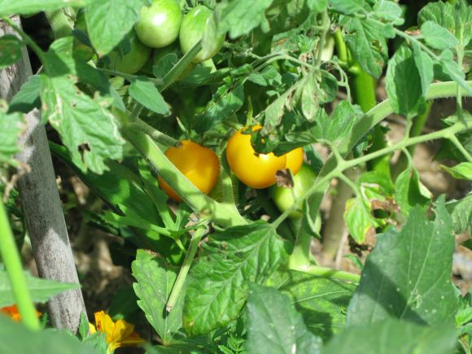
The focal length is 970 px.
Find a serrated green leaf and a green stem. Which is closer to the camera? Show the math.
Serrated green leaf: pixel (409, 273), depth ~ 55.5 cm
Green stem: pixel (358, 135), depth ~ 69.3 cm
Comparison: 55.5 < 69.3
Answer: serrated green leaf
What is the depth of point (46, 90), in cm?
54.9
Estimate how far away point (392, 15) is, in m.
0.592
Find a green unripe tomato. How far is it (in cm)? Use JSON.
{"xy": [297, 190], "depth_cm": 77.4}
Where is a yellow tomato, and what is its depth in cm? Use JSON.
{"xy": [252, 162], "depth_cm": 72.4}
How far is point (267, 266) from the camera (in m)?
0.589
